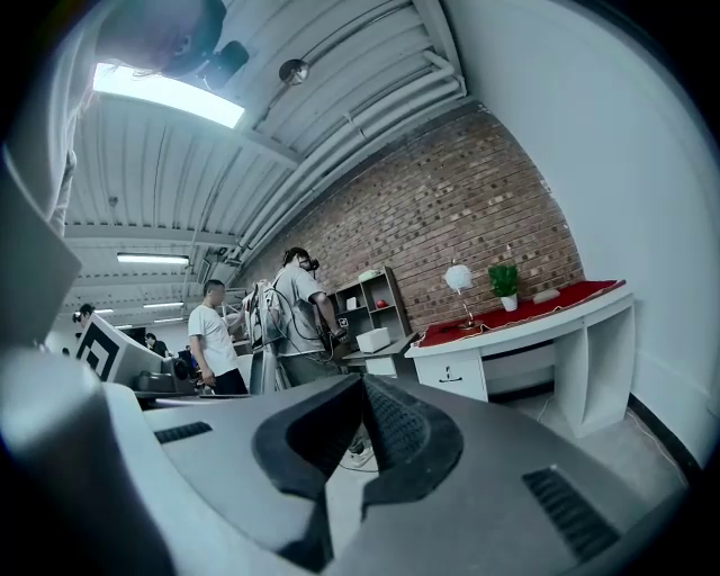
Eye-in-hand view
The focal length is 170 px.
Q: Figure out whether the point at (232, 233) or the point at (506, 214) is nearer the camera.
A: The point at (506, 214)
Q: Tell me by how much the point at (236, 234) is farther from the camera than the point at (432, 182). In feet, please.
A: ~4.8 ft
Q: How far off is the point at (356, 236) from whoever took this picture, in feet?
A: ~5.5 ft
Q: What's the range from the camera to the point at (255, 177), in feet?
A: ~5.7 ft
Q: depth of the point at (354, 262)
In feet, please.
A: ~5.6 ft
